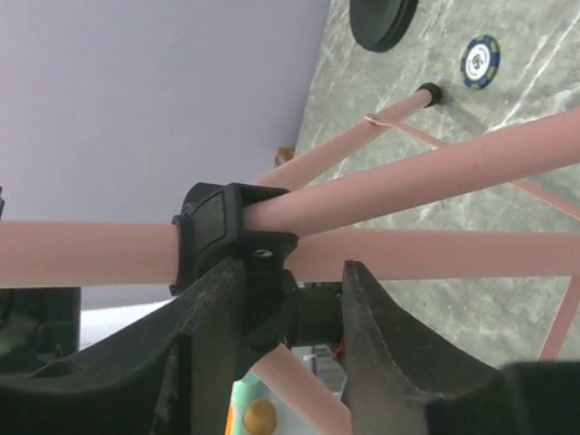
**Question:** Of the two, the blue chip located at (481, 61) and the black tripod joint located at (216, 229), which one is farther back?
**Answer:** the blue chip

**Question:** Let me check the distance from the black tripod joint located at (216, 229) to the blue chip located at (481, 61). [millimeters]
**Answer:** 308 mm

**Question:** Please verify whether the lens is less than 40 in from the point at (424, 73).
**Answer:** yep

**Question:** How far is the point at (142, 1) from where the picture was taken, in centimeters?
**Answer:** 62.7 cm

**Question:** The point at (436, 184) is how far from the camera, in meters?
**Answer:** 0.145 m

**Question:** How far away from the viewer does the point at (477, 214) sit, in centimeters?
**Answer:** 39.9 cm

